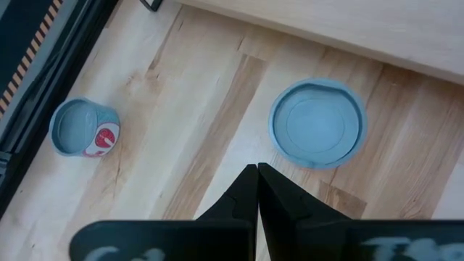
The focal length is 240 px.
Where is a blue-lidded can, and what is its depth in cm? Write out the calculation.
Pixel: (317, 124)
Endpoints: (268, 123), (365, 123)
Size in pixels = 365 - 268 = 97 px
Physical size ≈ 6.5 cm
Distance from the camera = focal length * physical size / size in pixels = 240 * 6.5 / 97 = 16.1 cm
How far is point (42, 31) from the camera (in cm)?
29.2
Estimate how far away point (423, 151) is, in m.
0.19
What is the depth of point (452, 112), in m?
0.19
